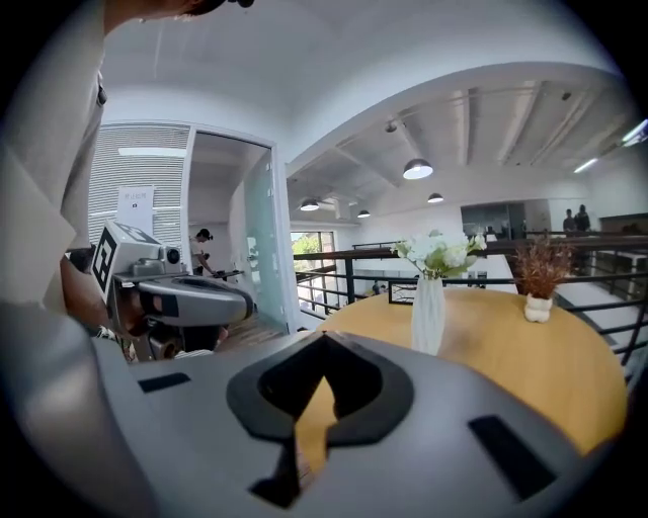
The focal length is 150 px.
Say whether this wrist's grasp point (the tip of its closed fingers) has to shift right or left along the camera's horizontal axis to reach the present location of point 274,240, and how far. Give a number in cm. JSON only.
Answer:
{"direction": "left", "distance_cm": 52.2}

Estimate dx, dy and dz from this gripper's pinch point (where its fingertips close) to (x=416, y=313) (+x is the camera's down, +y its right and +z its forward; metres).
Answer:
(0.055, 0.192, 0.165)

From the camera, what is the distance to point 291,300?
1.627 meters

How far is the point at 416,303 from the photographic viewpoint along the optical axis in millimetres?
272

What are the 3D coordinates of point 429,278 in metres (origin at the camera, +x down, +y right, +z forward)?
(0.037, 0.197, 0.253)

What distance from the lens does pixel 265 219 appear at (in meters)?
1.681

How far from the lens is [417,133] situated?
252.6cm

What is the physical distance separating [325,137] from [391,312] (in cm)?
150.5

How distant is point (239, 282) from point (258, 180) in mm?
2234

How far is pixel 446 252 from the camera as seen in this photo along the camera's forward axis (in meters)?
0.203

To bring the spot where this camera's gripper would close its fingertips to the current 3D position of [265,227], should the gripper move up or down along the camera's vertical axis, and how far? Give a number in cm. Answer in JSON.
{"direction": "up", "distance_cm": 43.0}

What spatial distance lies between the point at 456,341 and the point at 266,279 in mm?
1887

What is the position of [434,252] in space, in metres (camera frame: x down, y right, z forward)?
(-0.011, 0.176, 0.213)

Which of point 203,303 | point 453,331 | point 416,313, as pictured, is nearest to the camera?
point 203,303

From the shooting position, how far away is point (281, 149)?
1.537 metres

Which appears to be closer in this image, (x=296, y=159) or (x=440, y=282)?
(x=440, y=282)

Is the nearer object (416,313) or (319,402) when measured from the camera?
(319,402)

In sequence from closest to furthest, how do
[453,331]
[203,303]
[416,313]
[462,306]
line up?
[203,303], [416,313], [453,331], [462,306]

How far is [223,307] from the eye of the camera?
10.5 centimetres

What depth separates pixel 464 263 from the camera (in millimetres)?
194

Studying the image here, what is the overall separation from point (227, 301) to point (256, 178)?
2151 mm

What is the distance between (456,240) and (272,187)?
168.3 cm

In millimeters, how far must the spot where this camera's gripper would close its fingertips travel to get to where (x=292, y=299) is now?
1615

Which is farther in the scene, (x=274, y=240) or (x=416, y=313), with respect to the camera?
(x=274, y=240)

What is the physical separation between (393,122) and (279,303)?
302.7cm

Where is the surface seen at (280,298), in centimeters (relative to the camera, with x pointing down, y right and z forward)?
(44.8, -48.8, 165.8)

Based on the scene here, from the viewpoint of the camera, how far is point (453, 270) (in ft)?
0.693
